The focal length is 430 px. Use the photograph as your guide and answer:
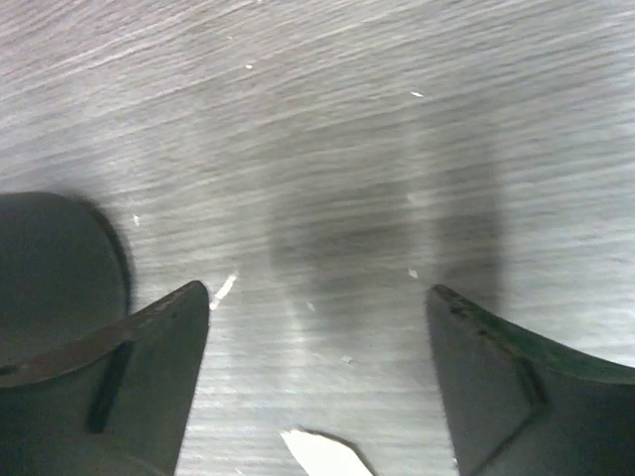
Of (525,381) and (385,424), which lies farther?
(385,424)

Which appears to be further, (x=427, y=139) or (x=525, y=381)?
(x=427, y=139)

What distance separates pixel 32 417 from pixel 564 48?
0.520ft

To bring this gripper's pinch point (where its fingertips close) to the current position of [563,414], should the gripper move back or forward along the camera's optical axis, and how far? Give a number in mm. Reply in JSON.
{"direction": "back", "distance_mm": 84}

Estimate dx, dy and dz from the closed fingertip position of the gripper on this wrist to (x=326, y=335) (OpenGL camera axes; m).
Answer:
(0.004, -0.019, -0.018)

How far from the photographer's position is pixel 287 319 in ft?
0.57

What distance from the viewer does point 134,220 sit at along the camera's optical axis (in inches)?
7.88

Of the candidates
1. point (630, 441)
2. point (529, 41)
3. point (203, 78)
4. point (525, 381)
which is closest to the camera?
point (630, 441)

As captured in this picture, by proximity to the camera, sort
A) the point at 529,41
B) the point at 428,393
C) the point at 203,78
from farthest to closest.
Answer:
the point at 203,78 > the point at 428,393 > the point at 529,41

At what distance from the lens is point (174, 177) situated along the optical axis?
0.19 meters

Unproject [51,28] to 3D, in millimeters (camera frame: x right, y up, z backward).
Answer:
(-130, 103, -210)

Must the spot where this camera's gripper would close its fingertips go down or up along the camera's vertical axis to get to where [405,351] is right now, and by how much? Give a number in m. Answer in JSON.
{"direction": "down", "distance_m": 0.023}

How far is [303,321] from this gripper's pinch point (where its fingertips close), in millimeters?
26

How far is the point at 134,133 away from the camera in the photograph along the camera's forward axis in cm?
19.6

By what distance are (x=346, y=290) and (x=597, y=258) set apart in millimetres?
83

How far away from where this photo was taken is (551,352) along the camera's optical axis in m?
0.08

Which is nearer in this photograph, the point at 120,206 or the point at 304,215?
the point at 304,215

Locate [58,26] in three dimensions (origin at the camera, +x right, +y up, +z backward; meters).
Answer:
(-0.126, 0.103, -0.209)

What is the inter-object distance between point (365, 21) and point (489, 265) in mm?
96

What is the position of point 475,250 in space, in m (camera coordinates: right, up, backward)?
(0.054, -0.004, -0.144)

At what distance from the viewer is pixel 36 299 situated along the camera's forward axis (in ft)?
0.52

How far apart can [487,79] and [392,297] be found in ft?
0.27

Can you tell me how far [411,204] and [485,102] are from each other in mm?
41

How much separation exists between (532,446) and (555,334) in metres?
0.07

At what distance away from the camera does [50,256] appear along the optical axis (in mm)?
167

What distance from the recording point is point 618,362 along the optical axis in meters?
0.13

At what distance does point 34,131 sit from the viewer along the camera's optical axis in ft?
0.72
